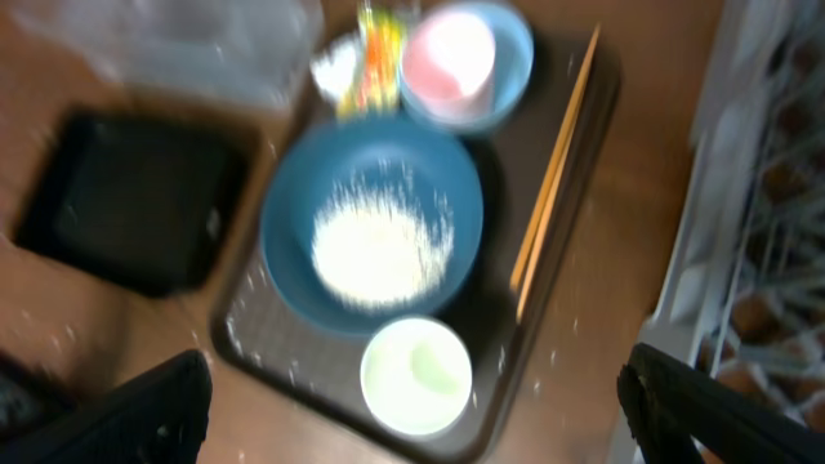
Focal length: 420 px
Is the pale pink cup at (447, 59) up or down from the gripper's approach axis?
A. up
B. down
A.
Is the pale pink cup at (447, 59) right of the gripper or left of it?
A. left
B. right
B.
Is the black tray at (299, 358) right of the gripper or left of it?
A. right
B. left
B.
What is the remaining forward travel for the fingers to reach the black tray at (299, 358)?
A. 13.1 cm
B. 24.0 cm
B.
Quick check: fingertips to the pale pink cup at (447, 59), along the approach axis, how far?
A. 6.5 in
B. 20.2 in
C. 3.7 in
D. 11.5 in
D.
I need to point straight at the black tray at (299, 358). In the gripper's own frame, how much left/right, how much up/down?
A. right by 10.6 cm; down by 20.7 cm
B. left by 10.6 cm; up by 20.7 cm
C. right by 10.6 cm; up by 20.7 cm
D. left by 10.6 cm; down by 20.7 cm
D.
